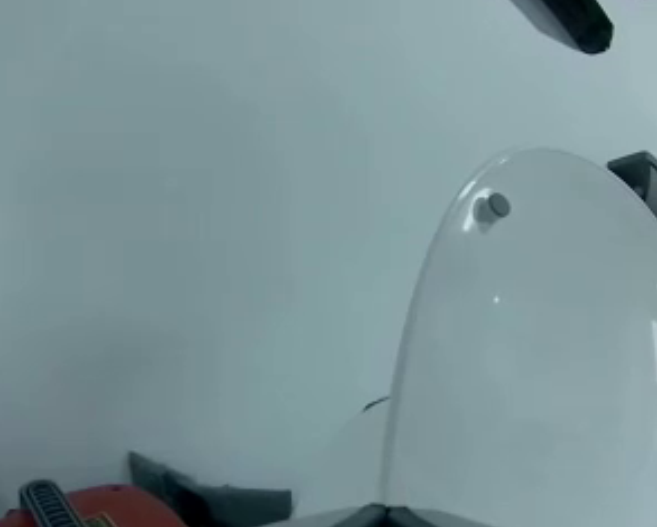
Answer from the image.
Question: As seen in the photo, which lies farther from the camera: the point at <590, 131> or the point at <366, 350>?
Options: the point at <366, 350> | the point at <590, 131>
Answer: the point at <590, 131>

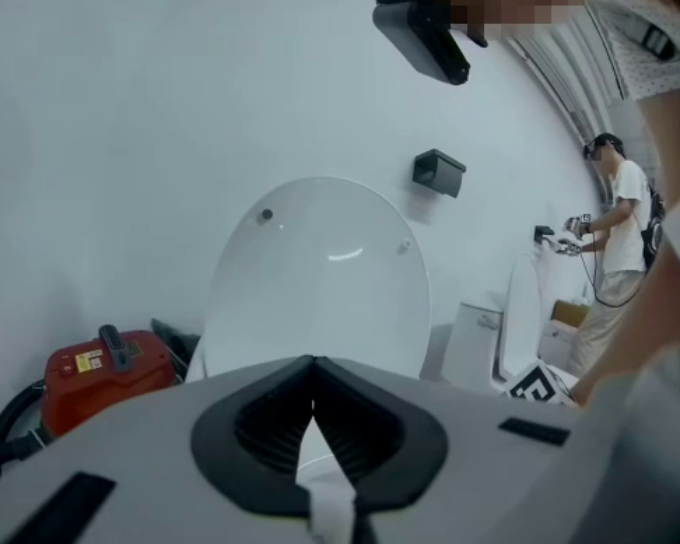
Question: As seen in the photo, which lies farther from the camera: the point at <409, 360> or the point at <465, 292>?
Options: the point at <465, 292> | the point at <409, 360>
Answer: the point at <465, 292>

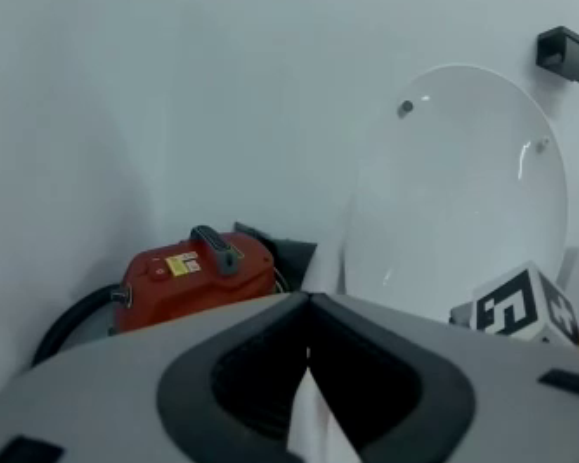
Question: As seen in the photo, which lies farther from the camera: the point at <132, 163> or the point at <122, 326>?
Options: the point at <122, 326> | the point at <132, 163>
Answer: the point at <132, 163>

